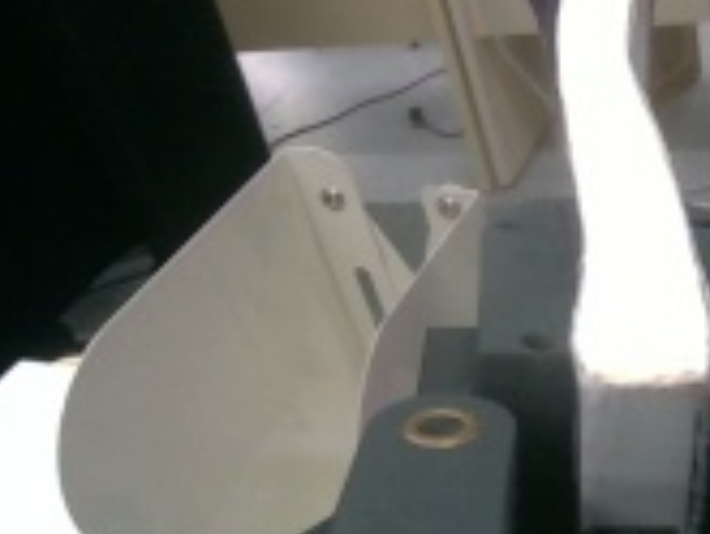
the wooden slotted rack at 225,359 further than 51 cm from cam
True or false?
false
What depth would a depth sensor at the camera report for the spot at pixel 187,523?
30.8 cm
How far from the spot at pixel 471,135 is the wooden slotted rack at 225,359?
148.4 cm
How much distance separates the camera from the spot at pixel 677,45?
185.5 cm
